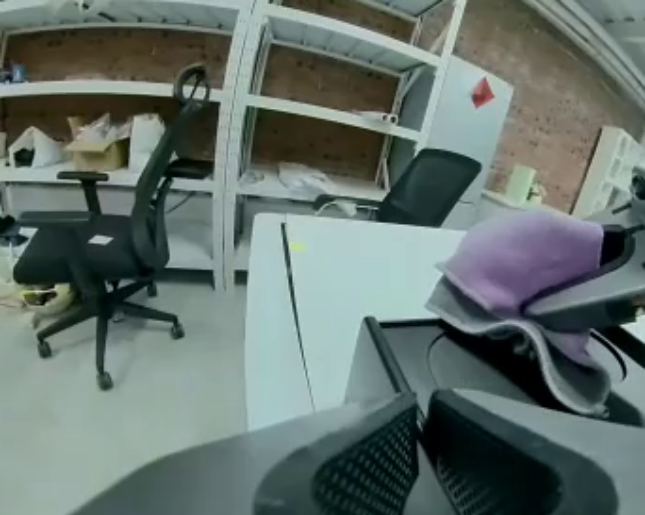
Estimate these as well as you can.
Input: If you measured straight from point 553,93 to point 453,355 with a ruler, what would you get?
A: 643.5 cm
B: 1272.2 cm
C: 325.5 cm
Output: C: 325.5 cm
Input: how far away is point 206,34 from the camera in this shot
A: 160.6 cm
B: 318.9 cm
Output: A: 160.6 cm
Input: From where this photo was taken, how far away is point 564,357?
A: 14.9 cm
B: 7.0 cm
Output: A: 14.9 cm
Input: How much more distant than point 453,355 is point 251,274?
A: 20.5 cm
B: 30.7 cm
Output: A: 20.5 cm
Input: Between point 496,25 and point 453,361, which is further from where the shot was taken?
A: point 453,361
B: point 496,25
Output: B: point 496,25
